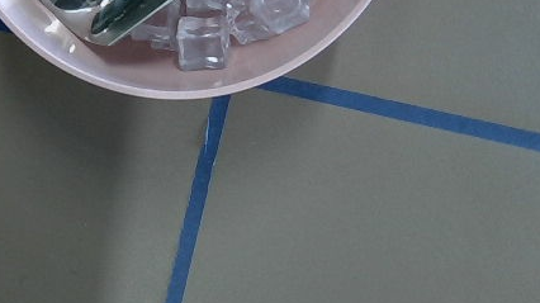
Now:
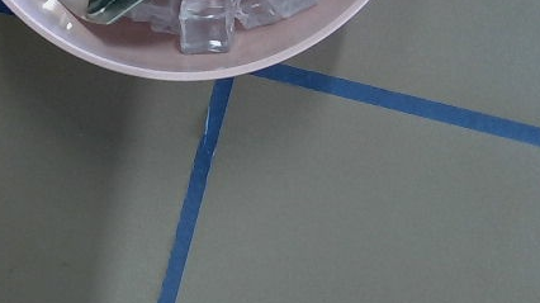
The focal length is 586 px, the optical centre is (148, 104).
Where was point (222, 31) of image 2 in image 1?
[218, 48]
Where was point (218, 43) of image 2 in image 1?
[215, 60]
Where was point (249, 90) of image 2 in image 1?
[246, 100]
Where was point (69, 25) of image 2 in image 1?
[71, 48]
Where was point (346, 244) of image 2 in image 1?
[344, 247]
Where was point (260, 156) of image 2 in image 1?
[259, 165]
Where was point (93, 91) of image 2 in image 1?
[96, 106]
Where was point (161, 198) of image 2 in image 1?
[164, 207]
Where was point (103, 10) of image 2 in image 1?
[106, 31]
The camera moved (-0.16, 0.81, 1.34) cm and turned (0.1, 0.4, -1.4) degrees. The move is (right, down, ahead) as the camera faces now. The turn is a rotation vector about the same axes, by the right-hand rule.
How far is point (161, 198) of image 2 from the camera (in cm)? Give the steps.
Match in image 1: (164, 207)
Lens distortion: small
With the camera's turn undone = (164, 207) rotated by (-0.1, -0.4, 1.4) degrees = (157, 208)
Disparity in y = 208 − 198 = 10 px
Pixels from centre = 208 − 104 = 104 px
Depth = (focal length × move down − pixels from centre × move ahead) / disparity = (586 × 0.81 − 104 × 1.34) / 10 = (474.66 − 139.36) / 10 = 335.3 / 10 = 33.5 cm
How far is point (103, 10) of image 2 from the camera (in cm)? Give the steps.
Match in image 1: (106, 31)
Lens distortion: small
With the camera's turn undone = (106, 31) rotated by (-0.1, -0.4, 1.4) degrees = (104, 31)
Disparity in y = 31 − 10 = 21 px
Pixels from centre = 31 − 104 = -73 px
Depth = (focal length × move down − pixels from centre × move ahead) / disparity = (586 × 0.81 − (-73) × 1.34) / 21 = (474.66 − (-97.82)) / 21 = 572.48 / 21 = 27.3 cm
